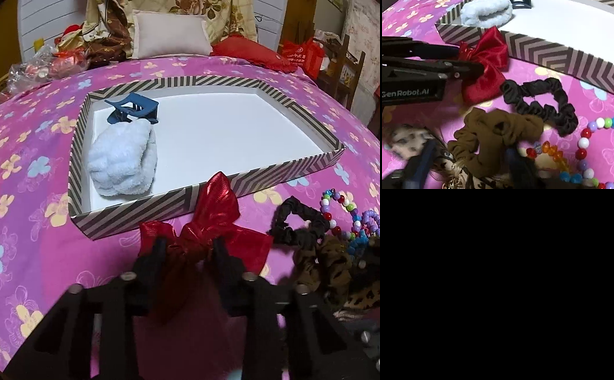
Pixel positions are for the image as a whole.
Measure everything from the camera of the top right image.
[request] Tell me how far into the scene the spot at (523, 113) sits, measured from the camera. Give it in millimetres. Answer in a sentence.
[reply] The image puts the spot at (523, 113) at a depth of 129 millimeters.
[request] What's the z-distance of the spot at (590, 82) from the camera (millimetres)? Answer in a sentence.
[reply] The spot at (590, 82) has a depth from the camera of 152 millimeters.
[request] Report the point-to-point distance between the spot at (590, 82) and the spot at (581, 173). Give it in millimetres. Answer in a sentence.
[reply] The distance from the spot at (590, 82) to the spot at (581, 173) is 93 millimeters.
[request] What's the depth of the spot at (533, 84) in this frame (millimetres)? Answer in a sentence.
[reply] From the lens, the spot at (533, 84) is about 149 millimeters away.
[request] How far does the spot at (412, 133) lie from the point of view of this shot (millimetres)? Answer in a sentence.
[reply] The spot at (412, 133) is at a depth of 123 millimeters.
